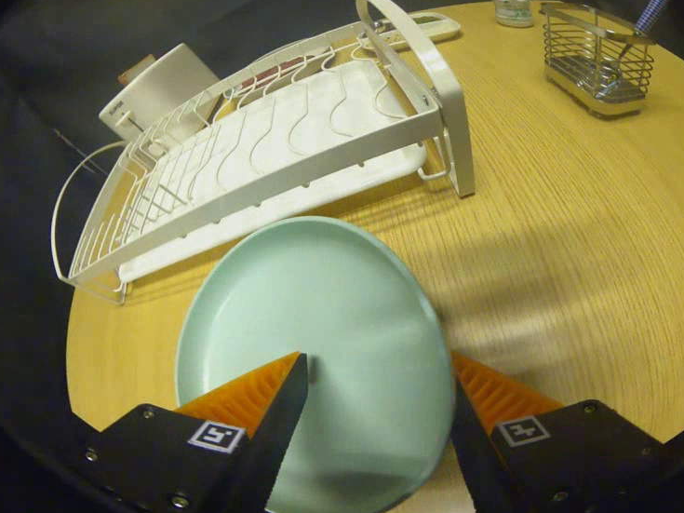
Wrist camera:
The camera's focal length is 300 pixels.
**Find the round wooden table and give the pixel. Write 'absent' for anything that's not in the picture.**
(603,225)

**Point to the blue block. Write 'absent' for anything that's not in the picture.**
absent

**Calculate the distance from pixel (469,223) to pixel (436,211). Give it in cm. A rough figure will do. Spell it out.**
three centimetres

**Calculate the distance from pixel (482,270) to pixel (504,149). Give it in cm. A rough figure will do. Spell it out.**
thirteen centimetres

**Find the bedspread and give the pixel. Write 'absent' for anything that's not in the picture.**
absent

